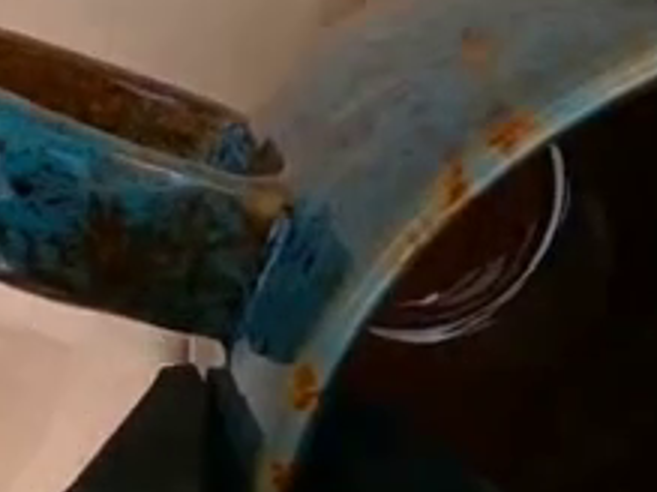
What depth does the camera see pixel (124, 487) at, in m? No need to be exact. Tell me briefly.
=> Seen from the camera, pixel (124, 487) lies at a depth of 0.07m.
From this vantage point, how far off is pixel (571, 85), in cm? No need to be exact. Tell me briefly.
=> Pixel (571, 85) lies at roughly 8cm from the camera.
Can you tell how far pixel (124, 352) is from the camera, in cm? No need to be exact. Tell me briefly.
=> From the viewpoint of this photo, pixel (124, 352) is 25cm away.
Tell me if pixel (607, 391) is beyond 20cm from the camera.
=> No
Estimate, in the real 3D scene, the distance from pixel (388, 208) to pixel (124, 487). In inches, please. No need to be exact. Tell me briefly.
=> The estimated distance from pixel (124, 487) to pixel (388, 208) is 1in.
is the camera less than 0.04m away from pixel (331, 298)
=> No
